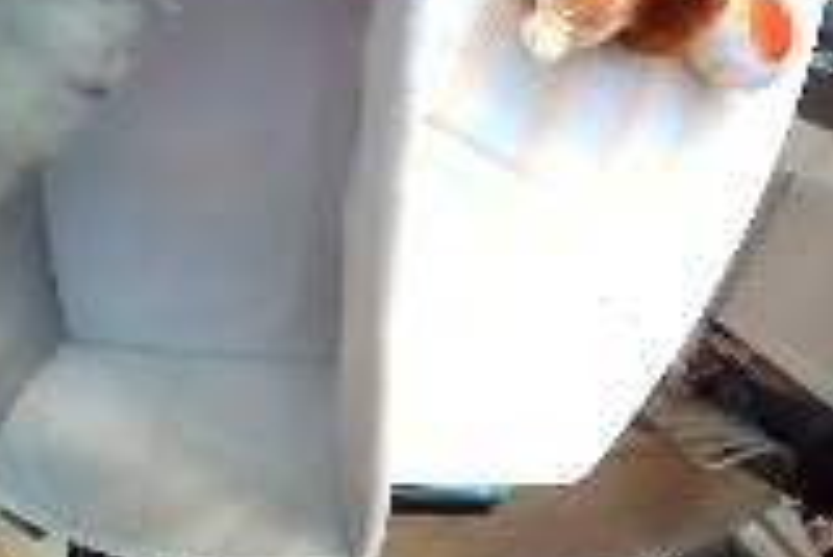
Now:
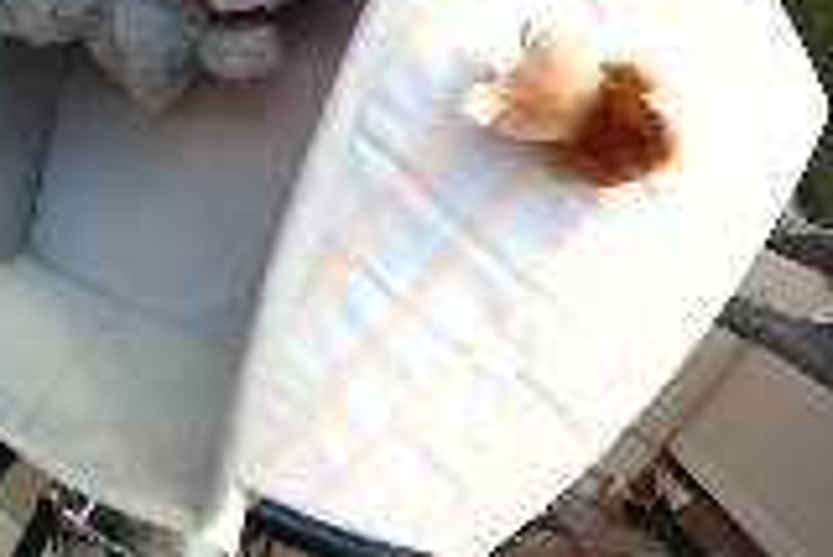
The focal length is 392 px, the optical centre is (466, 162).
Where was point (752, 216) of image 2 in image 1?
[783, 85]
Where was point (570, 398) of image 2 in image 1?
[644, 307]
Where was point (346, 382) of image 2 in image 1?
[433, 351]
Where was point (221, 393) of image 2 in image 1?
[322, 411]
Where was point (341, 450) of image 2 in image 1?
[443, 415]
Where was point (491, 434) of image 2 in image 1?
[581, 357]
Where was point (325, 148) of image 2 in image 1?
[417, 144]
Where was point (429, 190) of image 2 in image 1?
[470, 135]
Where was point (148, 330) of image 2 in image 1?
[222, 371]
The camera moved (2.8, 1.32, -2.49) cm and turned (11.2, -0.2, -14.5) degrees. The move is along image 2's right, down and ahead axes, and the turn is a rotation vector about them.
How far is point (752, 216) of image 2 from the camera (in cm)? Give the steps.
In image 1: (783, 85)
Lens distortion: too large to triangulate
Depth by eye ≈ 36.0 cm
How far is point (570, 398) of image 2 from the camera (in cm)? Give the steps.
In image 1: (644, 307)
Lens distortion: too large to triangulate
Depth by eye ≈ 32.6 cm
